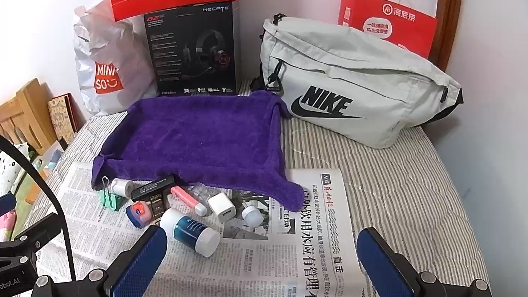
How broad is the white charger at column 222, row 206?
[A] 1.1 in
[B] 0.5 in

A

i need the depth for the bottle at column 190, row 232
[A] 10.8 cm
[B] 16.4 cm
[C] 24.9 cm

C

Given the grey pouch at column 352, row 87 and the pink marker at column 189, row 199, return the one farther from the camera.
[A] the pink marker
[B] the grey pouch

B

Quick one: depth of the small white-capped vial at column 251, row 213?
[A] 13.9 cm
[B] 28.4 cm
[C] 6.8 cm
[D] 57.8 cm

B

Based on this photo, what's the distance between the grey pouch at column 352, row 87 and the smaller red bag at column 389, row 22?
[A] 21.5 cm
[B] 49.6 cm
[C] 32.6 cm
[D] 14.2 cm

A

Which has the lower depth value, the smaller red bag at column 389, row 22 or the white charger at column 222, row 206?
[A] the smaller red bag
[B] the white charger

B

